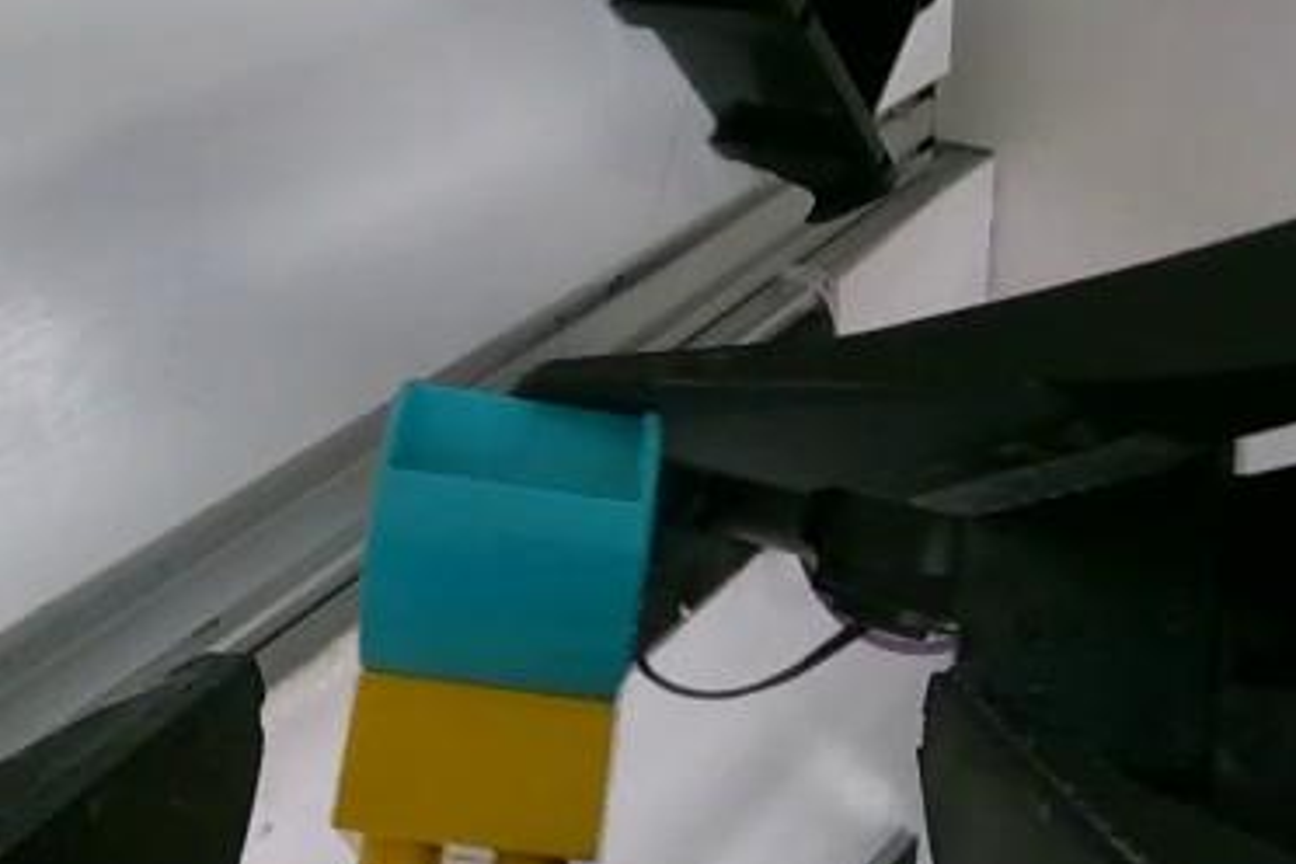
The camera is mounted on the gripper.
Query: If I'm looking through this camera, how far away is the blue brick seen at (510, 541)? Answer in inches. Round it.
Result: Roughly 6 in.
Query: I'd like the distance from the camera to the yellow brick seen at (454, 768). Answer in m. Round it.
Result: Roughly 0.16 m.
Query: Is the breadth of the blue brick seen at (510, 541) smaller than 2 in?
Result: Yes.
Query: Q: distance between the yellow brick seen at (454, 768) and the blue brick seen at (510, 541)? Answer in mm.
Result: Roughly 28 mm.
